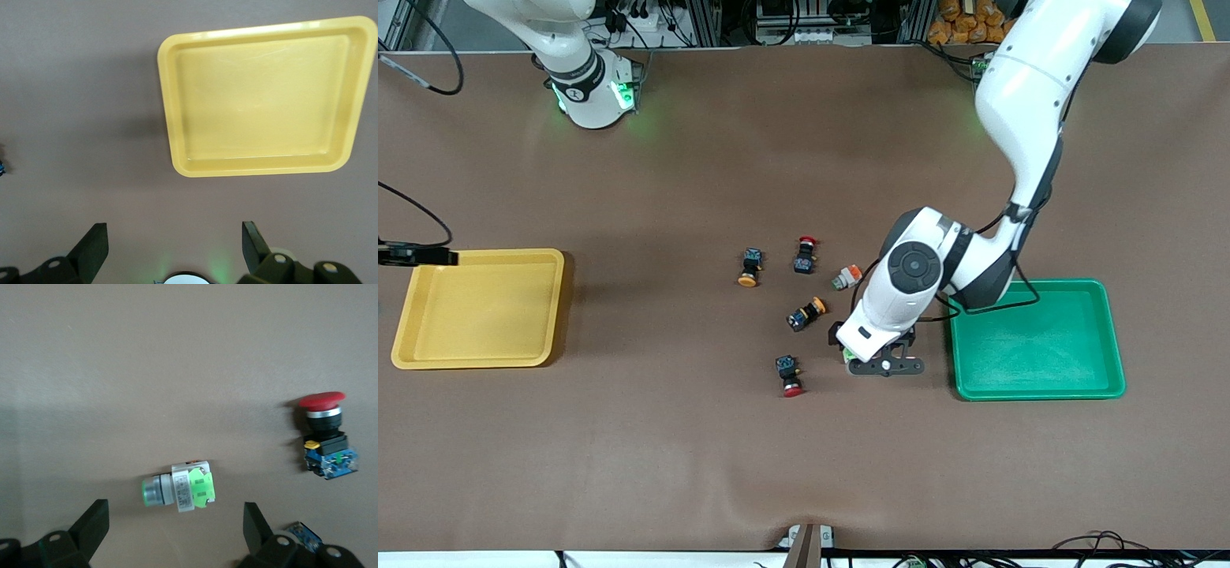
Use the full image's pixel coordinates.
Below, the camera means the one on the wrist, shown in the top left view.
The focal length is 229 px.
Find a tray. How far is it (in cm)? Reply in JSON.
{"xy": [171, 112], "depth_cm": 40.7}
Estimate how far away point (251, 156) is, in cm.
46.3
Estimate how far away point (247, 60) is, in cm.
38.5
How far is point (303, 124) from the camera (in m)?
0.43
